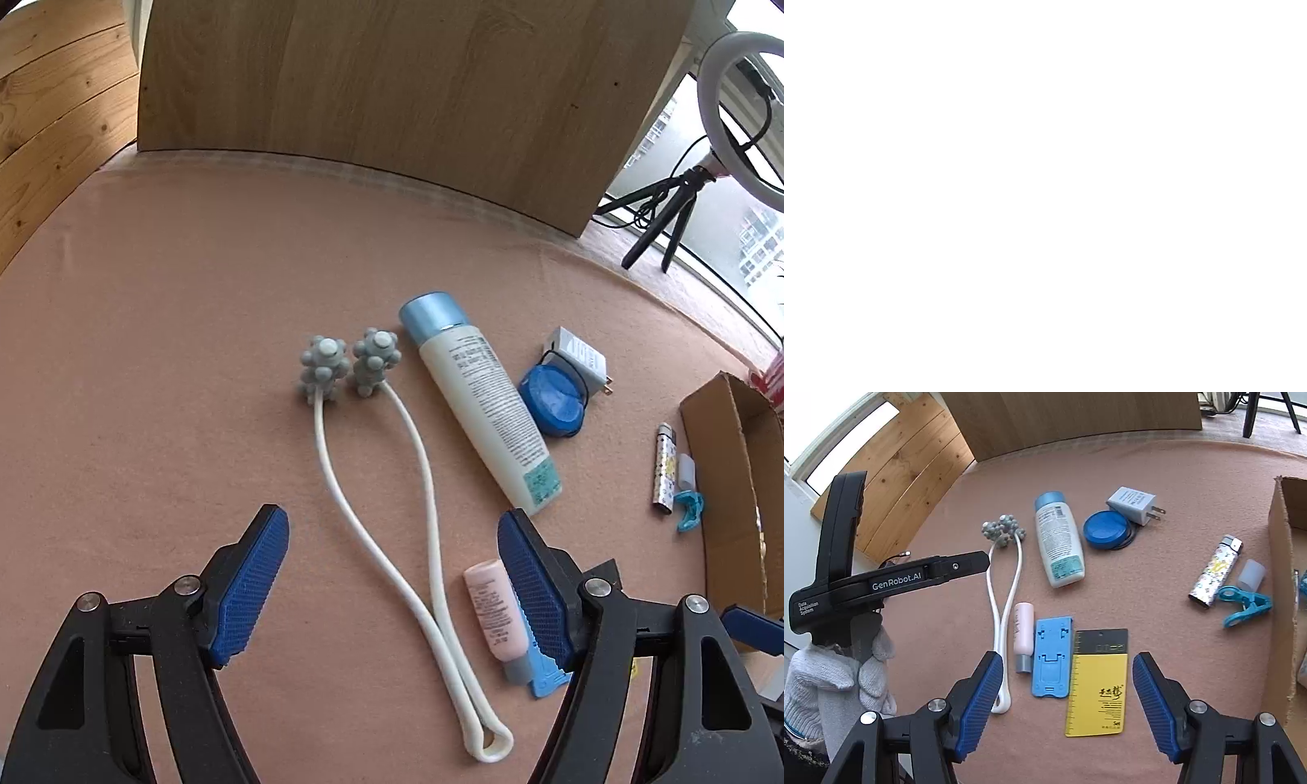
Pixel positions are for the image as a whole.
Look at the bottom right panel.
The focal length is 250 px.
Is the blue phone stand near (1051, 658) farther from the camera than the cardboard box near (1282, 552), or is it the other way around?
blue phone stand

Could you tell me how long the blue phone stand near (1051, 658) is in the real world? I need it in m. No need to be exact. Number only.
0.08

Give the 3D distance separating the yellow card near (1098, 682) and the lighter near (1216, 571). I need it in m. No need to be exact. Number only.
0.15

